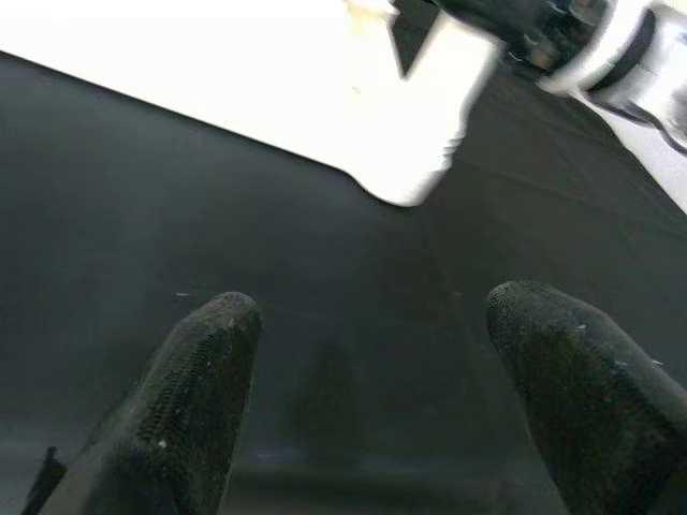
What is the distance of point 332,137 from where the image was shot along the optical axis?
0.330 m

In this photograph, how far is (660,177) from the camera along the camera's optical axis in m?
0.666

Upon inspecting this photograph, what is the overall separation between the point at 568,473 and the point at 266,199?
24.6cm

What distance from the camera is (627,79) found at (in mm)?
249

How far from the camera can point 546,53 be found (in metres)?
0.256

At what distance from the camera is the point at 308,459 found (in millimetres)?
196

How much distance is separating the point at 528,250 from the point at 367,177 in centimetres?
16.5

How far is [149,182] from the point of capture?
10.16 inches

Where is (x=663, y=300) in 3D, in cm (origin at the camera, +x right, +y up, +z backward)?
(31.8, -4.5, -43.8)

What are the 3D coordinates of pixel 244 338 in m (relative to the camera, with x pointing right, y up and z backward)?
(-0.021, -0.017, -0.089)

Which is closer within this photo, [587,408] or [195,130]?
[587,408]

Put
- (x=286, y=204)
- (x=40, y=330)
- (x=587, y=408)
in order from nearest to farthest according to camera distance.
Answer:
(x=587, y=408) < (x=40, y=330) < (x=286, y=204)

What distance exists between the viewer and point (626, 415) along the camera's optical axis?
62 mm

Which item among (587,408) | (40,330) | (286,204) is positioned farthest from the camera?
(286,204)

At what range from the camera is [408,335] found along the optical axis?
0.265 metres

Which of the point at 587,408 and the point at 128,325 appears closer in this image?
the point at 587,408

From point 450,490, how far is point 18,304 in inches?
8.49

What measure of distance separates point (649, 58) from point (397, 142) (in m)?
0.156

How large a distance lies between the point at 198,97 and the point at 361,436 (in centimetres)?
23.8

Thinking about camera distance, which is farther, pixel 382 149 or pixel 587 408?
pixel 382 149

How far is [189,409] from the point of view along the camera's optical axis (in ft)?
0.214

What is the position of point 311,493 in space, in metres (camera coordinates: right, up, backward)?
(-0.015, -0.103, -0.189)

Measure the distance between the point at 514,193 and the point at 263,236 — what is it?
0.299 m
